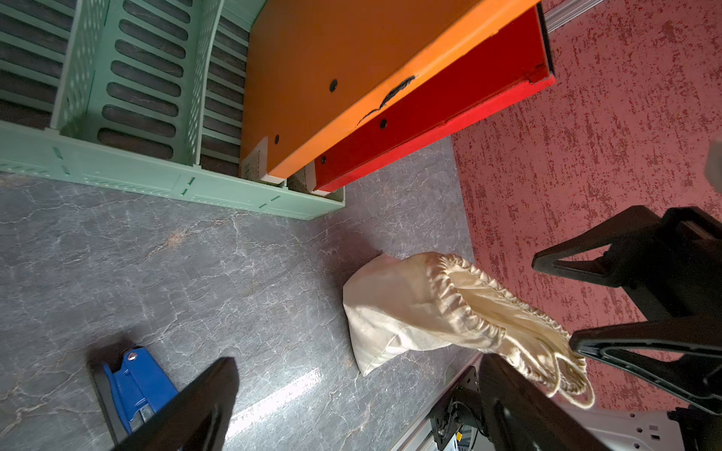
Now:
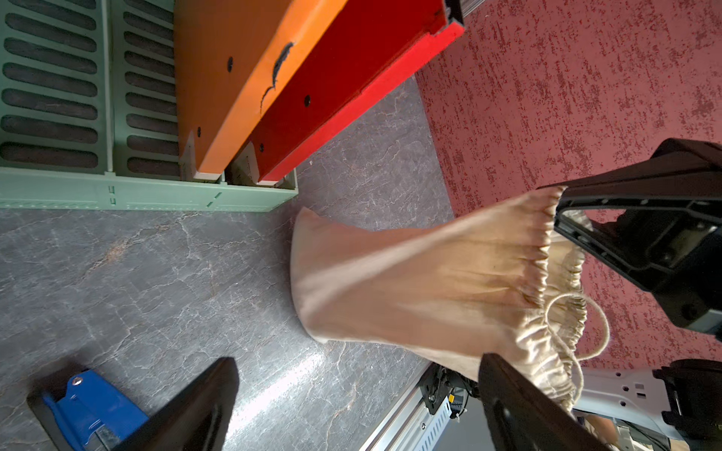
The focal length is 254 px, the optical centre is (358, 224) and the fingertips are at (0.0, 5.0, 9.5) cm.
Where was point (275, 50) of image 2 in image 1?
[397, 80]
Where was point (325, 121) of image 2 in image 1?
[401, 144]
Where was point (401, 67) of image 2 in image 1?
[491, 106]
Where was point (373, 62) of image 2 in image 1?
[464, 99]
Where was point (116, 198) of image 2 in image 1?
[188, 189]
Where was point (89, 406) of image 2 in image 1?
[138, 383]
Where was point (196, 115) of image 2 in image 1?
[273, 124]
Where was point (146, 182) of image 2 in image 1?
[223, 178]
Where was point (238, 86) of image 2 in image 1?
[345, 105]
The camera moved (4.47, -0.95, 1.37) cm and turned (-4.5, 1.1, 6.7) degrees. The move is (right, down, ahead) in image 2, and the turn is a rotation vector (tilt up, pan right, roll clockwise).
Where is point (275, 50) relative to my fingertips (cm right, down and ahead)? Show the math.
Same point in image 1: (397, 80)
Lens distortion: small
Corrected for the turn = (397, 80) rotated by (4.5, -1.1, -6.7) degrees = (375, 49)
Shift in x = 375 - 275 = 100 px
Pixels from centre = 375 - 358 = 17 px
Depth = (focal length × move right - pixels from centre × move ahead) / shift = (254 × 4.47 - 17 × 1.37) / 100 = (1135.38 - 23.29) / 100 = 1112.09 / 100 = 11.1 cm
Right of the camera ≈ -3.6 cm
Down from the camera ≈ -7.1 cm
Offset = (right, down, depth) - fingertips = (-3.6, -7.1, 11.1) - (0.0, 5.0, 9.5) = (-3.6, -12.1, 1.6) cm
Would closing now pinch that exact spot? no
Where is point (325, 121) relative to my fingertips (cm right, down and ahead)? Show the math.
Same point in image 1: (401, 144)
Lens distortion: small
Corrected for the turn = (401, 144) rotated by (4.5, -1.1, -6.7) degrees = (386, 117)
Shift in x = 386 - 325 = 61 px
Pixels from centre = 386 - 358 = 28 px
Depth = (focal length × move right - pixels from centre × move ahead) / shift = (254 × 4.47 - 28 × 1.37) / 61 = (1135.38 - 38.36) / 61 = 1097.02 / 61 = 18.0 cm
Right of the camera ≈ -2.3 cm
Down from the camera ≈ -6.8 cm
Offset = (right, down, depth) - fingertips = (-2.3, -6.8, 18.0) - (0.0, 5.0, 9.5) = (-2.3, -11.8, 8.5) cm
Would closing now pinch that exact spot? no
